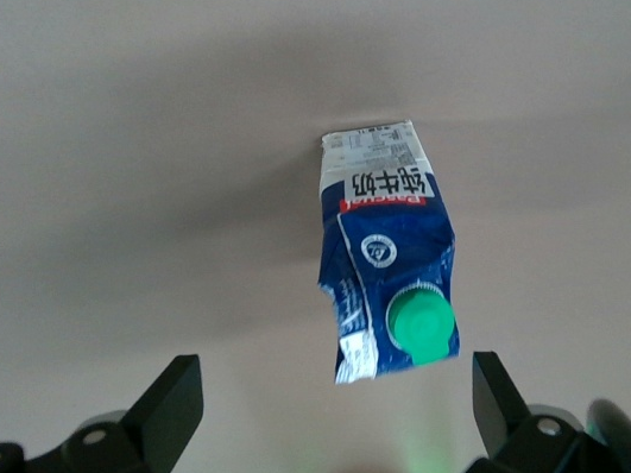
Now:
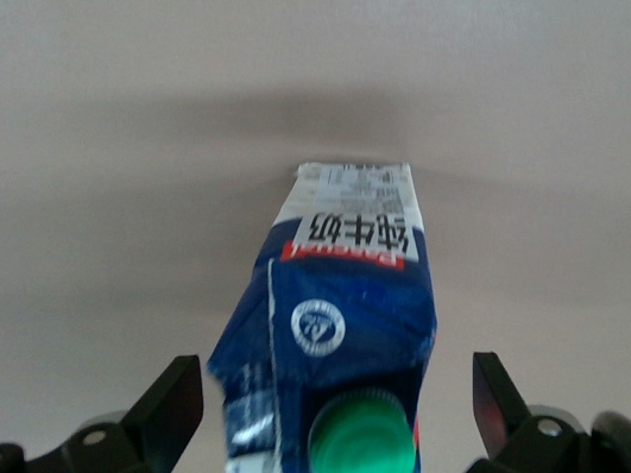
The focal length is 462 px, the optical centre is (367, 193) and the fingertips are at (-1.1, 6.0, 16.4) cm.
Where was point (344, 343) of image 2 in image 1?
[397, 257]
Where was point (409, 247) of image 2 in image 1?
[426, 188]
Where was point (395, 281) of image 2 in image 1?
[421, 213]
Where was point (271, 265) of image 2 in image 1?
[339, 217]
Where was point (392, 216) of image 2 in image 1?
[408, 167]
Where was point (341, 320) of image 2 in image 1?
[392, 244]
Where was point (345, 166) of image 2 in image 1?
[360, 132]
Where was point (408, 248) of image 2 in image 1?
[425, 189]
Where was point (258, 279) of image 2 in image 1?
[331, 228]
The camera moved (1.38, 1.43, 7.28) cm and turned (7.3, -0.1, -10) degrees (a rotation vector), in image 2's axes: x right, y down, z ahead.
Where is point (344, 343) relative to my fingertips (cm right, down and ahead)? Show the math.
Same point in image 1: (397, 257)
Lens distortion: small
With the camera's turn undone = (397, 257) rotated by (-7.3, 0.1, 10) degrees = (382, 323)
Disparity in x = 382 - 344 = 38 px
Pixels from centre = 382 - 367 = 15 px
Depth = (focal length × move right - pixels from centre × move ahead) / disparity = (462 × 1.38 - 15 × 7.28) / 38 = (637.56 - 109.2) / 38 = 528.36 / 38 = 13.9 cm
Right of the camera = (x - centre x) × depth / focal length = (344 - 367) × 13.9 / 462 = -0.7 cm
Down from the camera = (y - centre y) × depth / focal length = (343 - 193) × 13.9 / 462 = 4.5 cm
From the fingertips = (right, down, depth) - fingertips = (-0.7, 4.5, 13.9) - (-1.1, 6.0, 16.4) = (0.4, -1.5, -2.5) cm
Between the fingers? maybe
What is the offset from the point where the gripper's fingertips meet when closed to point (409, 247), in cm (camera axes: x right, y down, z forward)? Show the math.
Same point in image 1: (426, 188)
Lens distortion: small
With the camera's turn undone = (426, 188) rotated by (-7.3, 0.1, 10) degrees = (422, 257)
Disparity in x = 422 - 409 = 13 px
Pixels from centre = 422 - 367 = 55 px
Depth = (focal length × move right - pixels from centre × move ahead) / disparity = (462 × 1.38 - 55 × 7.28) / 13 = (637.56 - 400.4) / 13 = 237.16 / 13 = 18.2 cm
Right of the camera = (x - centre x) × depth / focal length = (409 - 367) × 18.2 / 462 = 1.7 cm
Down from the camera = (y - centre y) × depth / focal length = (247 - 193) × 18.2 / 462 = 2.1 cm
From the fingertips = (right, down, depth) - fingertips = (1.7, 2.1, 18.2) - (-1.1, 6.0, 16.4) = (2.8, -3.9, 1.8) cm
Between the fingers? no
